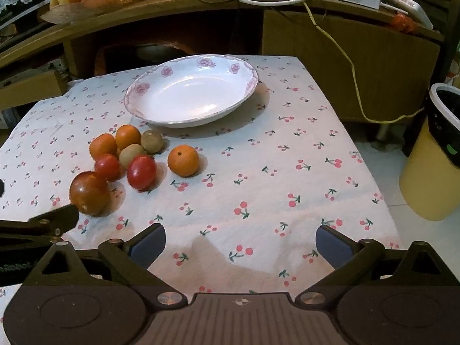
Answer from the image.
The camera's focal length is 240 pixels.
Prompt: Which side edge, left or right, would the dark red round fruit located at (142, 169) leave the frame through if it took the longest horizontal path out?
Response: right

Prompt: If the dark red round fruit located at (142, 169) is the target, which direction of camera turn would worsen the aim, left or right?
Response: right

